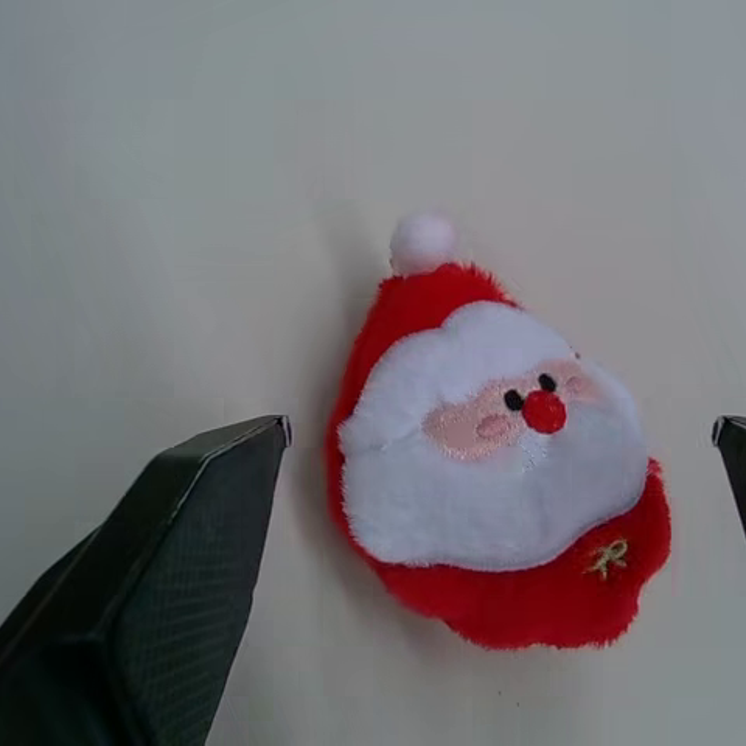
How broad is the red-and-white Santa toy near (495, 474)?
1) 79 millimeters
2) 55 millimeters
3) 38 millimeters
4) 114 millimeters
1)
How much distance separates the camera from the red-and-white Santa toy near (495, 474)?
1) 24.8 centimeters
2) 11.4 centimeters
2)
